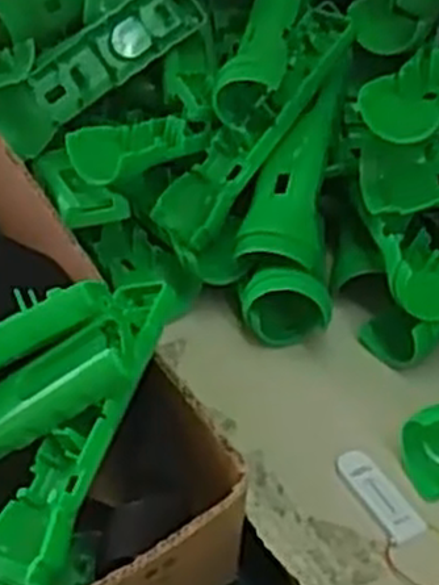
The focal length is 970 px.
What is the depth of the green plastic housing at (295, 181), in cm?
58.1
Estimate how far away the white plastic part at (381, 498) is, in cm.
51.6
